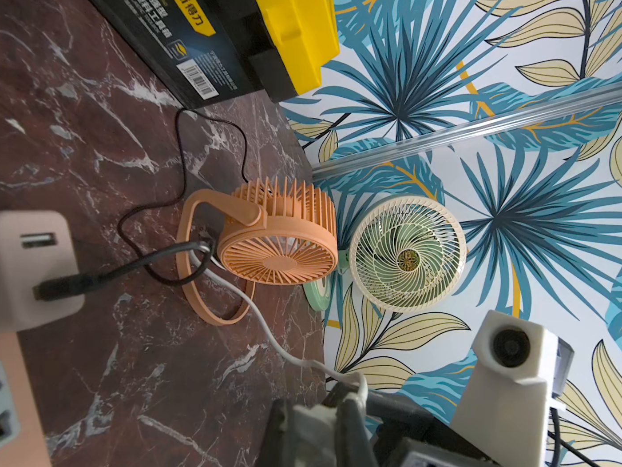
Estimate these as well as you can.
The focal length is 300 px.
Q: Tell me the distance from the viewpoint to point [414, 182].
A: about 0.865 m
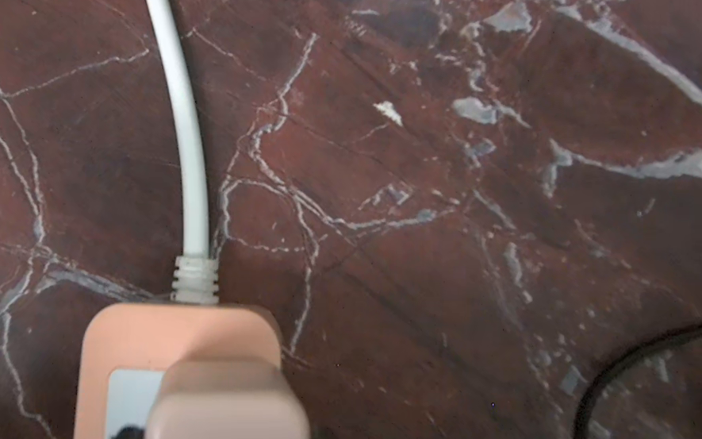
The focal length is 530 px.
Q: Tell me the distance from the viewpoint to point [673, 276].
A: about 0.178 m
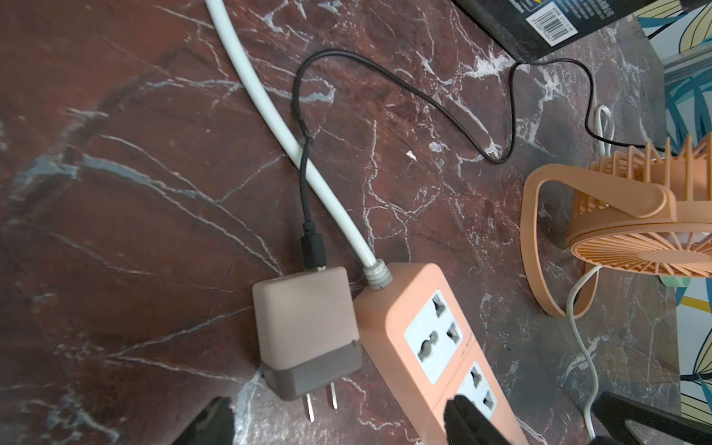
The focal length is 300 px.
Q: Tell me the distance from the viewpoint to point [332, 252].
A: about 0.164 m
